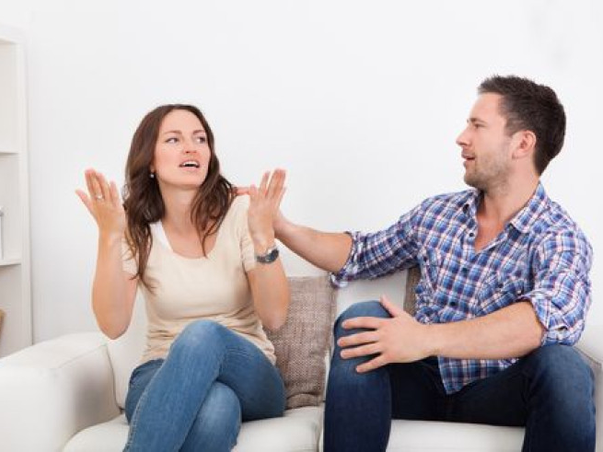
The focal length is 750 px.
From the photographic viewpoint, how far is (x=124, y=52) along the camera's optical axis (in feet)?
8.58

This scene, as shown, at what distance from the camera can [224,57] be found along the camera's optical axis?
2.53 meters

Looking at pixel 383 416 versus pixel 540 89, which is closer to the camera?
pixel 383 416

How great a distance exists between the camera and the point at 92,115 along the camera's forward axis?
265 centimetres

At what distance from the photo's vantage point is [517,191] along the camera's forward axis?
75.0 inches

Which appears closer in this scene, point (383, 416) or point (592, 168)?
point (383, 416)

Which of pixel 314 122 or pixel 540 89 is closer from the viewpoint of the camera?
pixel 540 89

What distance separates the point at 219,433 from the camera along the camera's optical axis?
1534 millimetres

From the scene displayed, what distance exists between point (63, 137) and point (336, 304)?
3.98 feet

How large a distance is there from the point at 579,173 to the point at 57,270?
1.82 metres

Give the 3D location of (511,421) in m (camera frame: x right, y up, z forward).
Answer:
(0.47, -0.44, 1.70)

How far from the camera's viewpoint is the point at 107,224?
1.72m

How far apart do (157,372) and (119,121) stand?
132 centimetres

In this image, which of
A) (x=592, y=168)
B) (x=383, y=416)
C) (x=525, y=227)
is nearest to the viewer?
(x=383, y=416)

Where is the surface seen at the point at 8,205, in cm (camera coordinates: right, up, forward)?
(-104, 7, 268)

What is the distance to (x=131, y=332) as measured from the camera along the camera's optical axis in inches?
83.8

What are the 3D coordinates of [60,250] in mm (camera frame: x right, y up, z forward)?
(-867, -89, 2706)

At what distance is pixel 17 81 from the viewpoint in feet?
8.66

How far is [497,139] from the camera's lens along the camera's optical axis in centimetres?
191

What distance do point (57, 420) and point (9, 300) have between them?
1.09 meters

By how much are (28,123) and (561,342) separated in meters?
2.01

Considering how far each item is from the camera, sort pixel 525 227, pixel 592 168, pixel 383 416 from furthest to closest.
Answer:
pixel 592 168 > pixel 525 227 > pixel 383 416

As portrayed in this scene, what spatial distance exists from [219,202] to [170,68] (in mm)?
806
